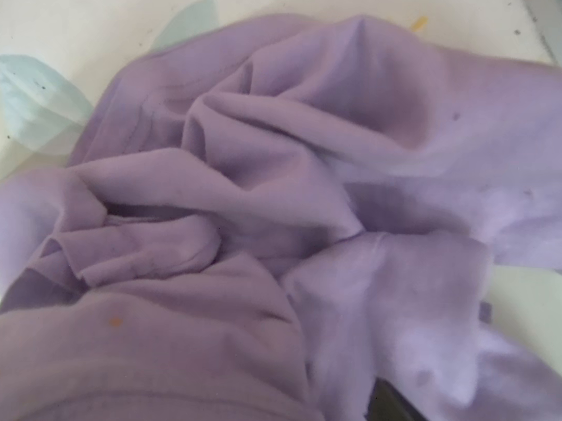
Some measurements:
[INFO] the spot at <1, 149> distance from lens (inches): 5.6
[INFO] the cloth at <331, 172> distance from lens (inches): 4.7
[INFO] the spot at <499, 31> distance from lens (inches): 5.9
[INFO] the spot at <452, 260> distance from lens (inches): 5.0
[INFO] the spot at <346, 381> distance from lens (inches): 4.9
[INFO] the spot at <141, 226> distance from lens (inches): 4.3
